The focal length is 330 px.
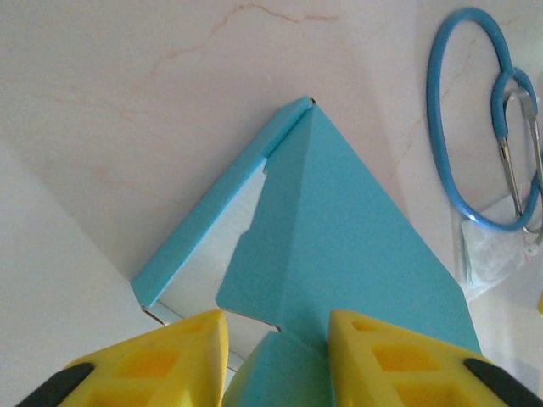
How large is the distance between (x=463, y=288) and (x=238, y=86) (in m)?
0.27

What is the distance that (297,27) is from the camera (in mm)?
200

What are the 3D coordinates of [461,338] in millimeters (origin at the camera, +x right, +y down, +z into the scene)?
(126, 91, 220)

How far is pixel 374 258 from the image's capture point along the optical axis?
0.517ft

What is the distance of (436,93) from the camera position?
258 mm

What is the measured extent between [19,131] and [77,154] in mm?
22

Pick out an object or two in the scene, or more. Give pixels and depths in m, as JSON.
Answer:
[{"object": "paper box", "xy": [339, 220], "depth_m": 0.144}]

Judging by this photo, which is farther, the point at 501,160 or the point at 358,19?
the point at 501,160

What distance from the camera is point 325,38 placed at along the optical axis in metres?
0.21

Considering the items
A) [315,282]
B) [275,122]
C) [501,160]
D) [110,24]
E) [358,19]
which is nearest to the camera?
[315,282]

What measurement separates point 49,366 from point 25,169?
0.09 metres

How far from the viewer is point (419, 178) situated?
26.5 centimetres

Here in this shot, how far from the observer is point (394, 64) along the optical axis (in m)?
0.24

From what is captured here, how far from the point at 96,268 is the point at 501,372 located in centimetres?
15.7

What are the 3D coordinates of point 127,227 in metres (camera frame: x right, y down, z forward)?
(-0.070, 0.012, 0.161)

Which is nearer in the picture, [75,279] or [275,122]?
[75,279]

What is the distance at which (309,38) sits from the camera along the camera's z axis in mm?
204

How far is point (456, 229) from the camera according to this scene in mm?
295
